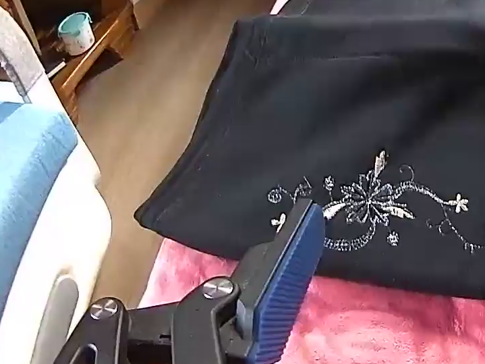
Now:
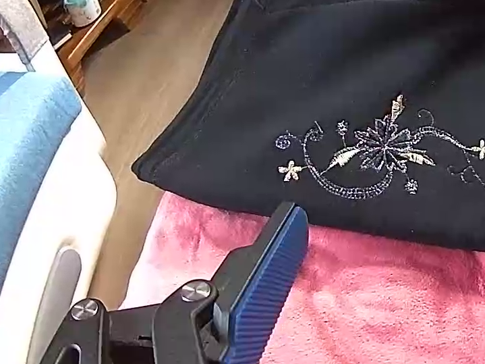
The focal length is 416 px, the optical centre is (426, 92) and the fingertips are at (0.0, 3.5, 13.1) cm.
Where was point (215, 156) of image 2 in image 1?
[212, 207]
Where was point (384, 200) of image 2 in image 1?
[369, 251]
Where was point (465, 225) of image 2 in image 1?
[443, 273]
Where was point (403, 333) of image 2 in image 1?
out of view
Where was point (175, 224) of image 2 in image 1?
[176, 269]
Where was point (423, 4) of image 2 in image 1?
[406, 60]
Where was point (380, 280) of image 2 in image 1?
[365, 323]
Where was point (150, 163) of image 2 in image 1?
[152, 212]
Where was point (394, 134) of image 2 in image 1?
[377, 188]
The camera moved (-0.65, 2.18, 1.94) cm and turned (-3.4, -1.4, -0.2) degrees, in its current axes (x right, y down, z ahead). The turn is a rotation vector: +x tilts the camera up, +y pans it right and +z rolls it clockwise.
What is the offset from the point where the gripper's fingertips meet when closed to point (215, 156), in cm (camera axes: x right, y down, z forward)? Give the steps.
Match in image 1: (212, 207)
Lens distortion: too large to triangulate
Estimated depth ≈ 23.6 cm
Right of the camera ≈ -13.4 cm
Down from the camera ≈ 4.0 cm
From the fingertips = (right, down, depth) - fingertips = (-13.4, 4.0, 23.6) - (0.0, 3.5, 13.1) = (-13.4, 0.5, 10.5) cm
Would closing now pinch that exact spot? no
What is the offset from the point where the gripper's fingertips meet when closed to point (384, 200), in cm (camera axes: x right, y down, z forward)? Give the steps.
Match in image 1: (369, 251)
Lens distortion: too large to triangulate
Estimated depth ≈ 22.5 cm
Right of the camera ≈ -2.3 cm
Down from the camera ≈ 6.0 cm
From the fingertips = (right, down, depth) - fingertips = (-2.3, 6.0, 22.5) - (0.0, 3.5, 13.1) = (-2.3, 2.5, 9.4) cm
Would closing now pinch that exact spot? no
